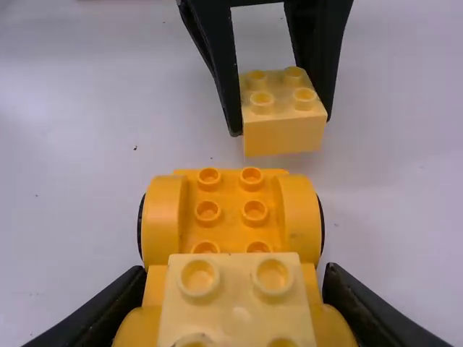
(1) how much distance between gripper fingers and the light yellow block at (x=243, y=299)
Roughly is fine.
Solution: 3cm
